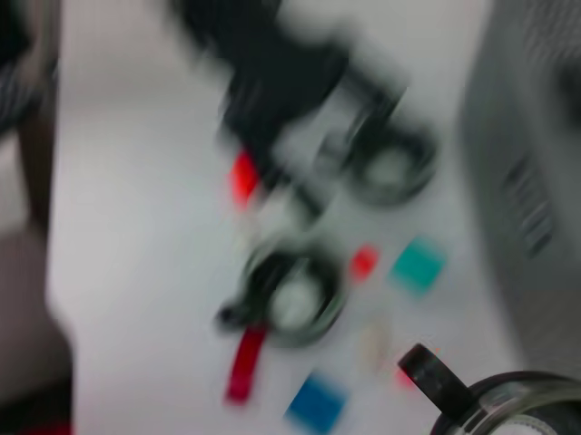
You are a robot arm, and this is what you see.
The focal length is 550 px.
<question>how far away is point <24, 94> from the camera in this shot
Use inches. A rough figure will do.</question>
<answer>31 inches</answer>
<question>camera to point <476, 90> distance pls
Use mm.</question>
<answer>406 millimetres</answer>
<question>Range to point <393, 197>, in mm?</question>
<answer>453 millimetres</answer>
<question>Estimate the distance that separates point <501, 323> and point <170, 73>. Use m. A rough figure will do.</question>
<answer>0.39 metres</answer>
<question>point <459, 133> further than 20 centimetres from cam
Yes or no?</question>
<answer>Yes</answer>
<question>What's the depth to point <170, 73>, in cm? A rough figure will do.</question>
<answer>56 centimetres</answer>
